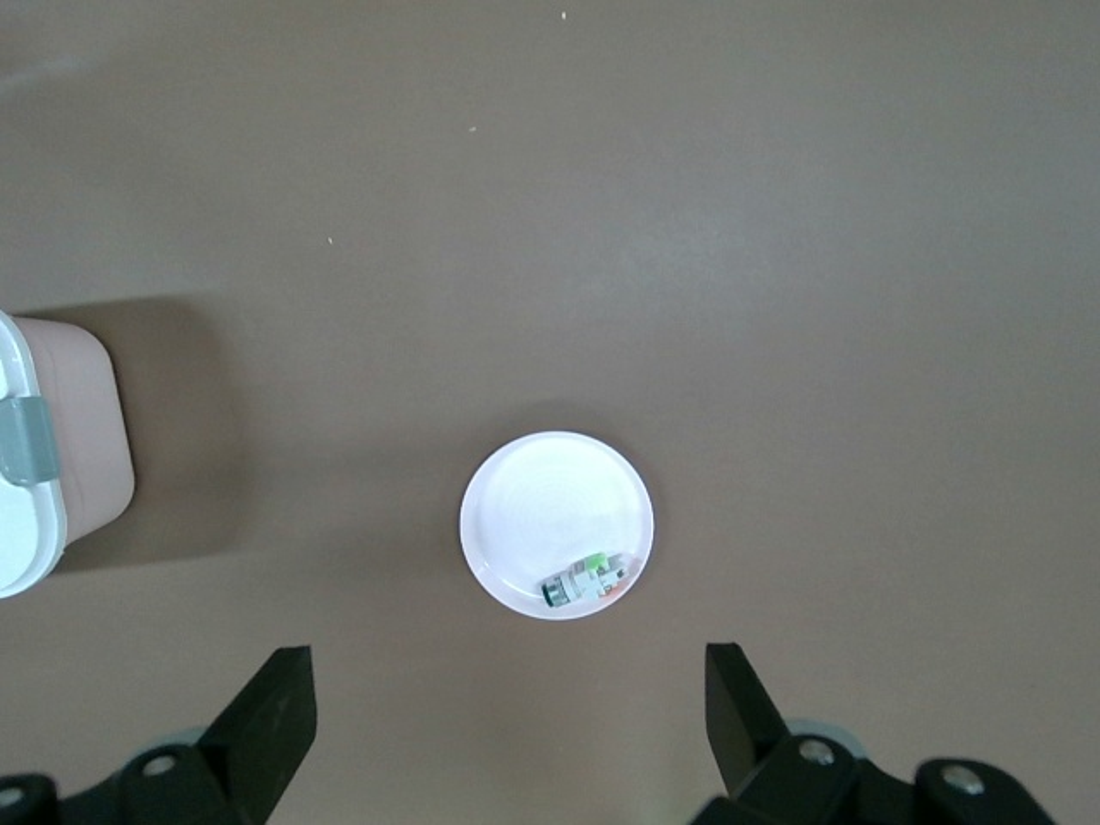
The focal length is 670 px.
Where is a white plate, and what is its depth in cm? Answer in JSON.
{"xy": [556, 499], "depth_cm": 64.1}
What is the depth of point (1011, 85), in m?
0.589
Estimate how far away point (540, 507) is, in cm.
64.3
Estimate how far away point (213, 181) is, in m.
0.615
